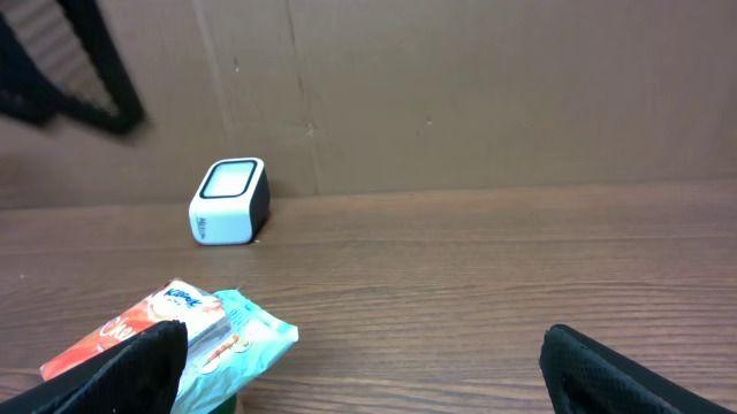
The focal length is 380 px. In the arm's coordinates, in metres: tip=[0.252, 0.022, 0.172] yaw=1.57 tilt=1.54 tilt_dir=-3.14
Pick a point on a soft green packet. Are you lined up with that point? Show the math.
Soft green packet: at (209, 386)
Spot straight below the gripper: below the image
Error right in the image: about -0.087 m
Error up in the image: about 0.057 m
Image right, in the arm's axes = (cos(yaw), sin(yaw)) = (cos(1.57), sin(1.57)) = (0.001, 1.000)
Image up, in the arm's axes = (-sin(yaw), cos(yaw)) = (-1.000, 0.001)
Move = error right * image right + error up * image up = -0.087 * (0.001, 1.000) + 0.057 * (-1.000, 0.001) = (-0.057, -0.087) m
New position = tip + move = (0.252, 0.022) + (-0.057, -0.087) = (0.195, -0.065) m
Distance to move = sqrt((-0.057)^2 + (-0.087)^2) = 0.104 m
Lined up (within 0.02 m)? 0.104 >= 0.02, so no
